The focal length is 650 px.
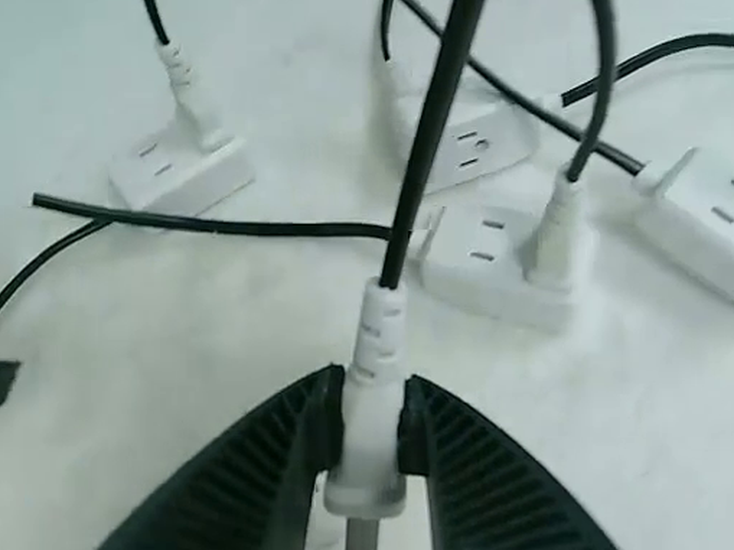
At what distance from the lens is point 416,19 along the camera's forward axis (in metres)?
0.278

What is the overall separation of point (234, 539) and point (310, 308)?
0.135m

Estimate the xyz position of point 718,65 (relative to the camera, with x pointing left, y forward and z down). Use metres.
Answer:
(-0.129, 0.241, -0.077)

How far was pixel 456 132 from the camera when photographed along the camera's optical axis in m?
0.211

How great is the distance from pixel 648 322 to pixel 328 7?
7.51 inches

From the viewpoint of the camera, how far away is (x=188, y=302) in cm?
22.7

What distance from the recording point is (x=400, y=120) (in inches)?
8.55

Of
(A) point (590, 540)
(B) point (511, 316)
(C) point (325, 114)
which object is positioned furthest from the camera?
(C) point (325, 114)

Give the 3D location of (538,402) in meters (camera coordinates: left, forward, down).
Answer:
(-0.050, 0.191, 0.037)

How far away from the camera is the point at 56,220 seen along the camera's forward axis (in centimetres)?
25.6

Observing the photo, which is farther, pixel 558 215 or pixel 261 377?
pixel 261 377

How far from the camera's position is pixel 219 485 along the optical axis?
0.315ft

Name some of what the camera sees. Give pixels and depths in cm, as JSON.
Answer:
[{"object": "two-prong plug", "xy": [367, 429], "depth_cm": 12.5}]

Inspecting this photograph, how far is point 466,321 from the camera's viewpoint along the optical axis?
20.7cm

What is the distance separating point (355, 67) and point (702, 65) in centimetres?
13.2

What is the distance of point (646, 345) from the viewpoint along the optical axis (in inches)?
7.61

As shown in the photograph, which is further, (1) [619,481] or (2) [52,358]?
(2) [52,358]

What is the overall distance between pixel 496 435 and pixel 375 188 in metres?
0.142
